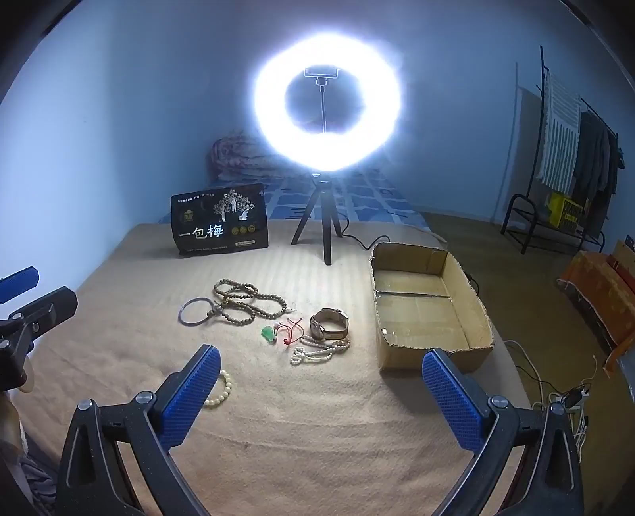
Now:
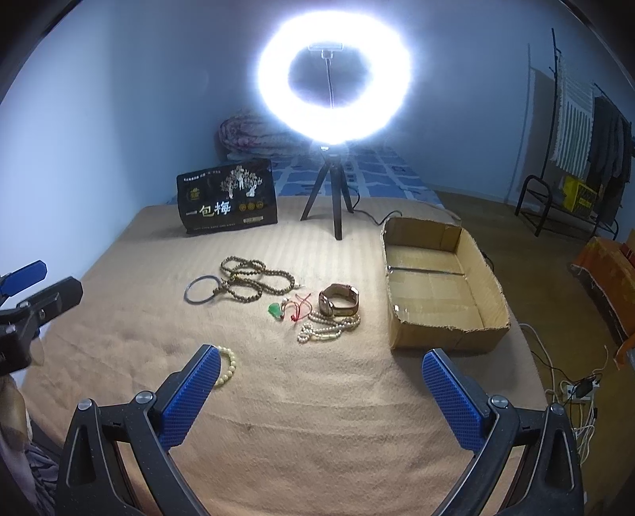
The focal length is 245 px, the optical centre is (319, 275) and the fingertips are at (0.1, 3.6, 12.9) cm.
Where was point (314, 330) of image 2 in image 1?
[306, 353]
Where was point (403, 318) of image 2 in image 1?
[391, 341]
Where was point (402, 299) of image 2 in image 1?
[390, 323]
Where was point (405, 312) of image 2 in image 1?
[393, 335]
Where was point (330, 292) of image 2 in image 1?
[320, 316]
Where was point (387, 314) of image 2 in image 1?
[376, 338]
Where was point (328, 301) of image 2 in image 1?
[319, 325]
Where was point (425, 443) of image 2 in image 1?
[415, 457]
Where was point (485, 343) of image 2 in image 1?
[470, 362]
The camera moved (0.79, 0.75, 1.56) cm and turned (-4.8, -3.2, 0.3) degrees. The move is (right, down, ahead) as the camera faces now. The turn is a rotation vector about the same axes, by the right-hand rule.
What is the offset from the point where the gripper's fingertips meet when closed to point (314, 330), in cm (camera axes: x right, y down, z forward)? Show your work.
Match in image 1: (306, 353)
Lens distortion: small
Without the rotation = (306, 353) rotated by (4.8, 3.2, -0.3) degrees = (320, 331)
Shift in x = 320 - 314 = 6 px, too small to triangulate
Depth by eye ≈ 32.9 cm
Right of the camera = (x - centre x) * depth / focal length = (314 - 319) * 32.9 / 245 = -0.7 cm
Down from the camera = (y - centre y) * depth / focal length = (330 - 275) * 32.9 / 245 = 7.4 cm
Offset = (right, down, depth) - fingertips = (-0.7, 7.4, 32.9) - (0.1, 3.6, 12.9) = (-0.8, 3.8, 20.0) cm
Between the fingers? no
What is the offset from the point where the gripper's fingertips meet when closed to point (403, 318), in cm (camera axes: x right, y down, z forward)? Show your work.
Match in image 1: (391, 341)
Lens distortion: small
Without the rotation = (391, 341) rotated by (4.8, 3.2, -0.3) degrees = (405, 320)
Shift in x = 405 - 403 = 2 px, too small to triangulate
Depth by eye ≈ 33.2 cm
Right of the camera ≈ 12.0 cm
Down from the camera ≈ 6.2 cm
Offset = (right, down, depth) - fingertips = (12.0, 6.2, 33.2) - (0.1, 3.6, 12.9) = (11.9, 2.6, 20.3) cm
Between the fingers? no
